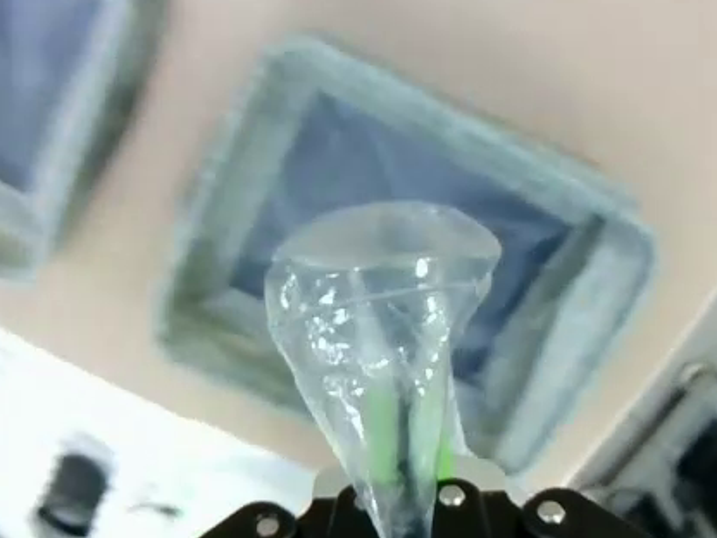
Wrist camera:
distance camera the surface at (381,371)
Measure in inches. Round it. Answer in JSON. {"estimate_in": 5}
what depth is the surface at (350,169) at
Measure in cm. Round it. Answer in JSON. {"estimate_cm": 43}
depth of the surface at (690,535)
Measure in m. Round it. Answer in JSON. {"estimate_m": 1.30}
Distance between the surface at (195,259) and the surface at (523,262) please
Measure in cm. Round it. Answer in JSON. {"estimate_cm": 24}
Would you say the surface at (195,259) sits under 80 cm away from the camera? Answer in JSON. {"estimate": true}
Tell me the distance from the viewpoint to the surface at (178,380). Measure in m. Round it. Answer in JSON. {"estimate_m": 0.50}
